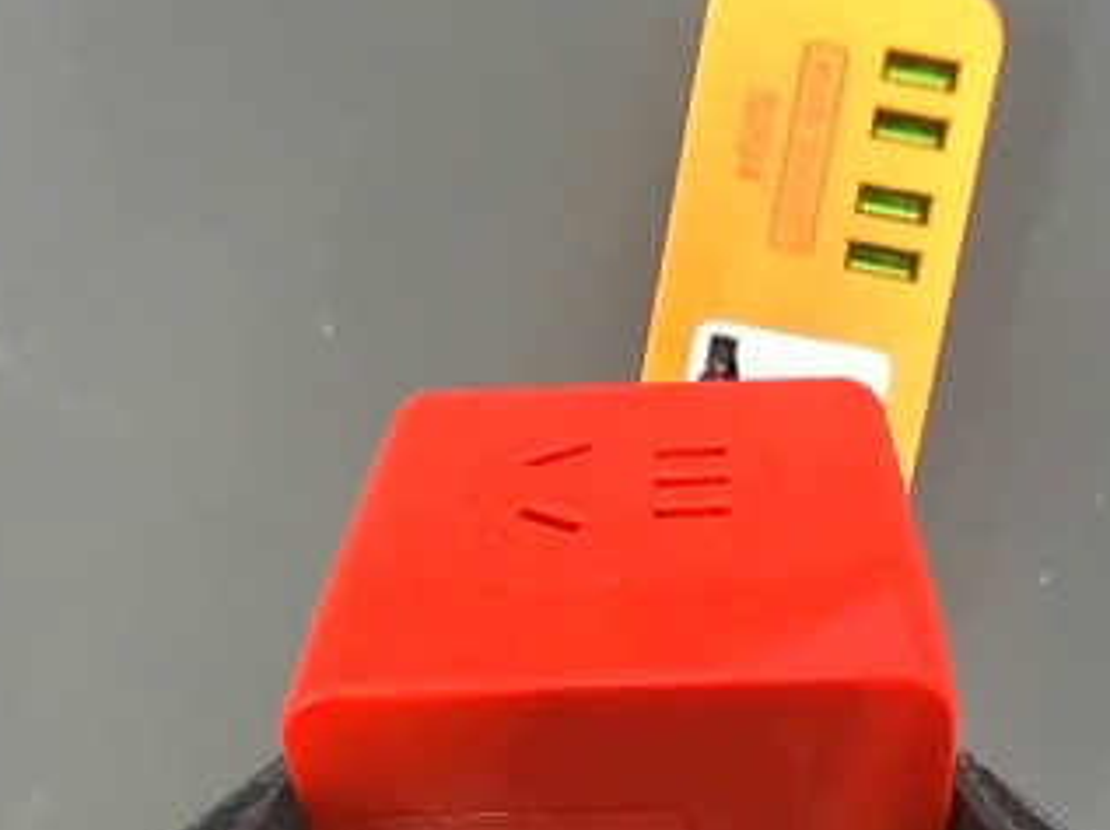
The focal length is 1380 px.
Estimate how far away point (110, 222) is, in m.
0.25
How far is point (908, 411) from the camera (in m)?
0.23
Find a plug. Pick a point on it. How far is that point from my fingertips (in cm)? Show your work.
Where the fingertips would meet: at (641, 776), depth ~ 14.9 cm
Plug: at (625, 698), depth ~ 11.3 cm
Forward = object depth - fingertip depth = 11.3 - 14.9 = -3.6 cm
Right of the fingertips ~ 0.0 cm
Down from the fingertips ~ -1.1 cm
Straight-line distance = sqrt(forward**2 + right**2 + down**2) = sqrt((-3.6)**2 + 0.0**2 + (-1.1)**2) = 3.8 cm
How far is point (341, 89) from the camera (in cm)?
24.8
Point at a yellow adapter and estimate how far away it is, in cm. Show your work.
Position in the image: (842, 89)
Edge pixels: (677, 175), (959, 231)
Apparent size = sqrt((959 - 677)**2 + (231 - 175)**2) = 288 px
Actual size ~ 4.7 cm
Depth = focal length * actual size / apparent size = 1380 * 4.7 / 288 = 22.5 cm
